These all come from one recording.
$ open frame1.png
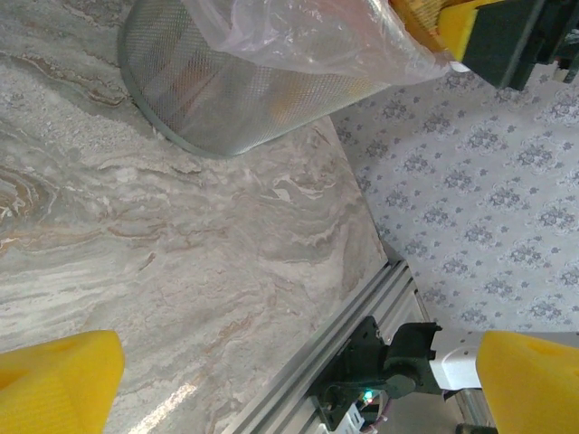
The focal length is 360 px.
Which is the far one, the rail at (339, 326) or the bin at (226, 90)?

The rail.

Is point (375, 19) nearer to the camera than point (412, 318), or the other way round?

Point (375, 19).

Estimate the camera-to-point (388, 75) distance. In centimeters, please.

About 27.9 cm.

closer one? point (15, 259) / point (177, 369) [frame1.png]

Point (15, 259).

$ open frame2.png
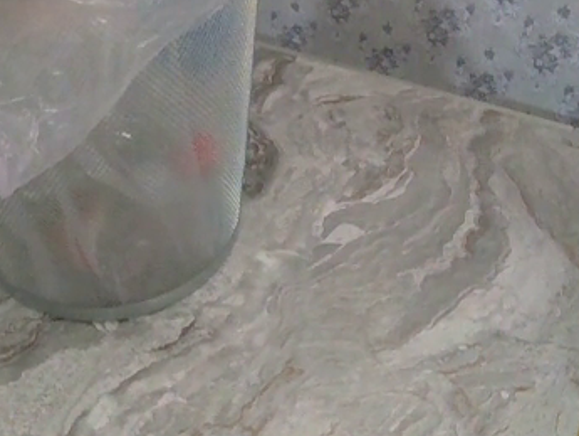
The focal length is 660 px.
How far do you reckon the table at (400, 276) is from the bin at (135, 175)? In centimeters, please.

About 23.0 cm.

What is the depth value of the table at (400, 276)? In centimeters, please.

About 52.1 cm.

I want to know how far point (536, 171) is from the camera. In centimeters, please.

About 61.5 cm.

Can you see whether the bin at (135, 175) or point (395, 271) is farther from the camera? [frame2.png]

Point (395, 271).

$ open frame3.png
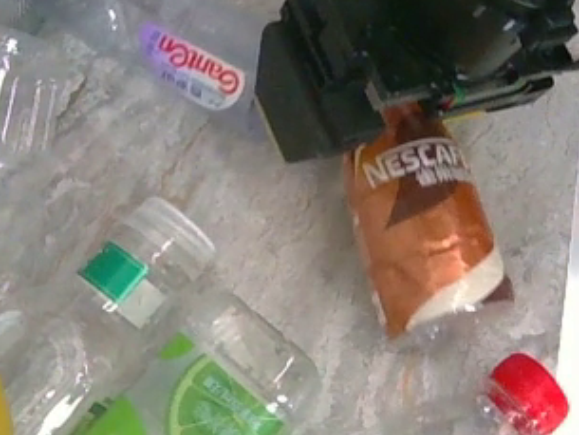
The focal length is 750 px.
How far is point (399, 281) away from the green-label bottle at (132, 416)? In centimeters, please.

About 11.3 cm.

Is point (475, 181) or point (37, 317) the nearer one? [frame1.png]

Point (37, 317).

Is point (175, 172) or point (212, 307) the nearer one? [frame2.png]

Point (175, 172).

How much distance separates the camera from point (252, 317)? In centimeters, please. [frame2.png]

About 48.8 cm.

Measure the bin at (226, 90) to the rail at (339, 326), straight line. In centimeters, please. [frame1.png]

About 39.4 cm.

